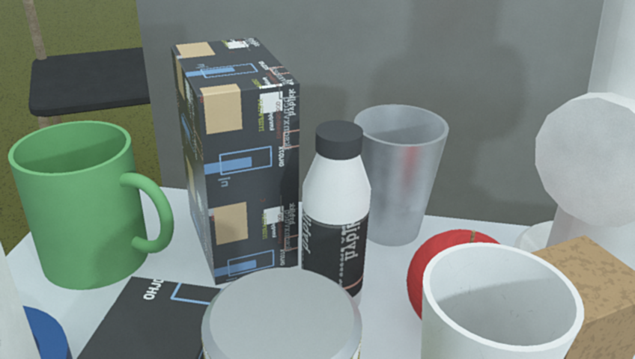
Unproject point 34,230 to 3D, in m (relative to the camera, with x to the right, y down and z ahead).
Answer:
(-0.205, 0.037, 0.408)

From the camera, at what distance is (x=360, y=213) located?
1.206ft

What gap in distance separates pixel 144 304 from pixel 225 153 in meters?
0.11

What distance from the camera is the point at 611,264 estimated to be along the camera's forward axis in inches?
12.81

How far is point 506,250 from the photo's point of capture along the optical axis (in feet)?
0.98

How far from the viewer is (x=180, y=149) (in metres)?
0.76

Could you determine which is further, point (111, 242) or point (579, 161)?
point (111, 242)

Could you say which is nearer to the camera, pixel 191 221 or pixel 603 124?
pixel 603 124

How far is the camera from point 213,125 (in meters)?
0.36

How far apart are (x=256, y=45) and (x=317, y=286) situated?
22.4 centimetres

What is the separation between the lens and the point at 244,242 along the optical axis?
0.42 meters

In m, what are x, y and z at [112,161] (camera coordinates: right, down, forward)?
(-0.142, -0.012, 0.391)

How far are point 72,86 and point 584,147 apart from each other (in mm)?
1556

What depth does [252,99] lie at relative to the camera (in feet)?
1.20

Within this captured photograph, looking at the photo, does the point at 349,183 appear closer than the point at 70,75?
Yes

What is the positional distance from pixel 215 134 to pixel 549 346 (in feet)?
0.76

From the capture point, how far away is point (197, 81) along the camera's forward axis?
0.37 metres

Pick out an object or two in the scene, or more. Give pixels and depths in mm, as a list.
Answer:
- box (239,154): 383 mm
- bottle (336,207): 358 mm
